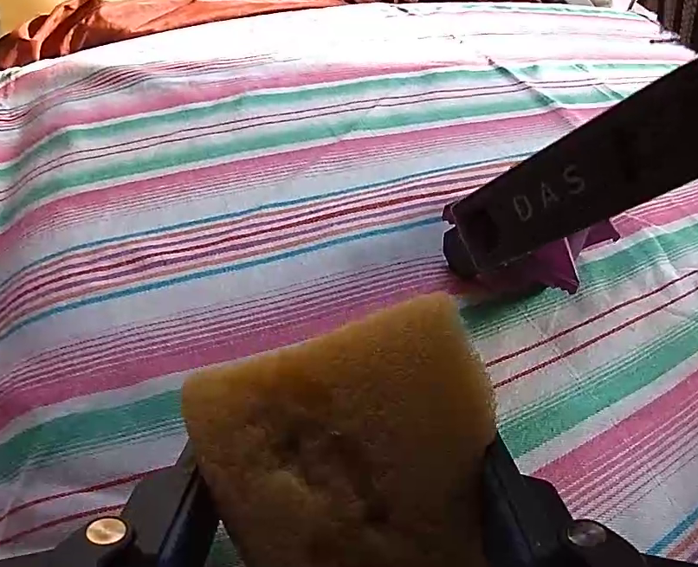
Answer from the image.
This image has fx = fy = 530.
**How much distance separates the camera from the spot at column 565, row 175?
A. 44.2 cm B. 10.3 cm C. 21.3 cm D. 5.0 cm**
B

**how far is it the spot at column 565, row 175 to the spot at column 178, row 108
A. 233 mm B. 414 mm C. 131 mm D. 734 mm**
A

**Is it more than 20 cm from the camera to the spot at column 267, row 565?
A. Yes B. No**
B

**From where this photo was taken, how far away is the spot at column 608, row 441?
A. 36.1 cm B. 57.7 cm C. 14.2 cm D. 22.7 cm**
C

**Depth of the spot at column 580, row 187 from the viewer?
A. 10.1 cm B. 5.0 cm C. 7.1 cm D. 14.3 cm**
A

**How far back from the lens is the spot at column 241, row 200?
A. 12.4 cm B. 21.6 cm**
B

